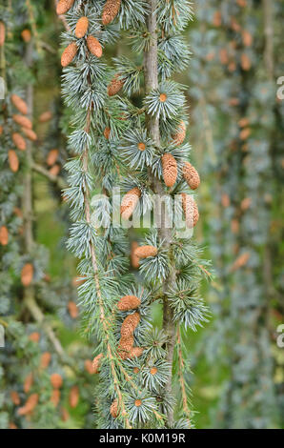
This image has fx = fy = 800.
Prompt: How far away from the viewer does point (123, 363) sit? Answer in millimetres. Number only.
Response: 784

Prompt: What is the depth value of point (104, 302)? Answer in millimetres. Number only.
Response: 772

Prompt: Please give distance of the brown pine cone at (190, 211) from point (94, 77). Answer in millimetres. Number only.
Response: 163

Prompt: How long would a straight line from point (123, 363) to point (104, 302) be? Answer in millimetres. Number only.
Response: 65

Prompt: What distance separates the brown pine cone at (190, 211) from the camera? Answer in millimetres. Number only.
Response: 792

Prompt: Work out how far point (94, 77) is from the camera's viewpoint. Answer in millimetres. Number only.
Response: 797

